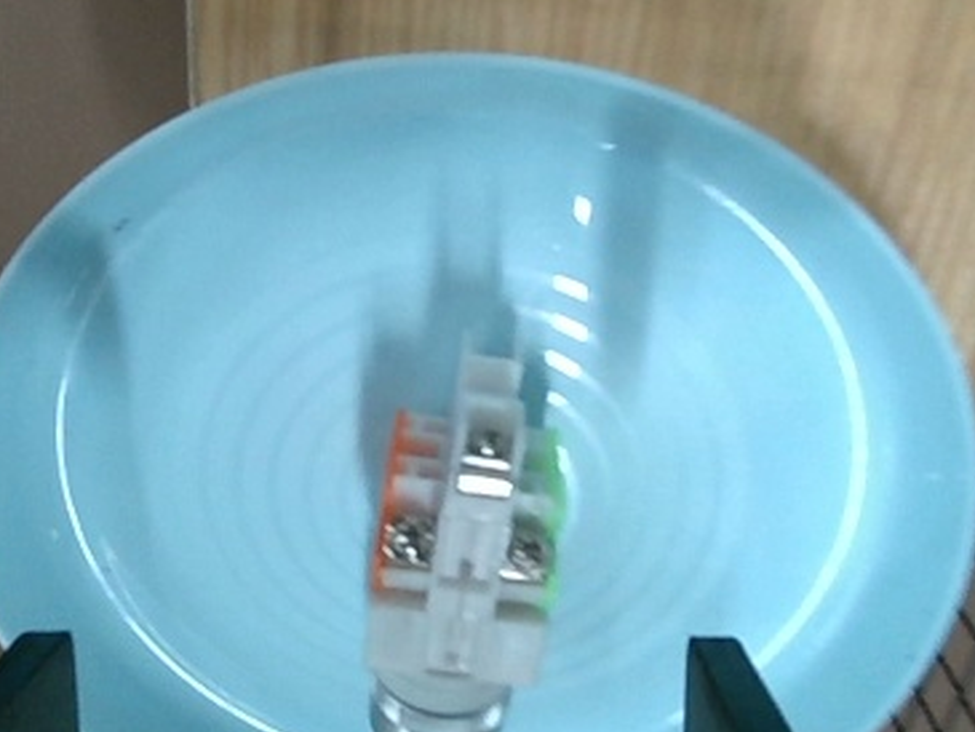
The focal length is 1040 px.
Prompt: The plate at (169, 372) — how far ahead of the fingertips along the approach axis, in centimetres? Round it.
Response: 3 cm

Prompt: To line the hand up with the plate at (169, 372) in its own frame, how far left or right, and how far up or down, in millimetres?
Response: 42 mm left, then 46 mm up

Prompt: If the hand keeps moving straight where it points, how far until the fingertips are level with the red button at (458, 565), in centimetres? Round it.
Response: 2 cm

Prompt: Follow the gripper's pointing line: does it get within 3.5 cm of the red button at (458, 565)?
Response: yes

